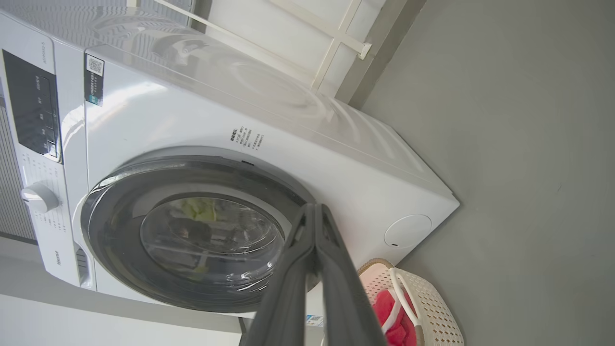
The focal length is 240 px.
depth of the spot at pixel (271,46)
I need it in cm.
about 101.4 cm

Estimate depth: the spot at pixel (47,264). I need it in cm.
about 47.2 cm

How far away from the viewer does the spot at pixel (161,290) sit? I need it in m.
about 0.523 m

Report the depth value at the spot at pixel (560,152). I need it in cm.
about 36.4 cm

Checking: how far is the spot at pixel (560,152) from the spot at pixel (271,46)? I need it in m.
about 1.008 m

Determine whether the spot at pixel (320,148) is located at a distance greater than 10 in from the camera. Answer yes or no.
yes

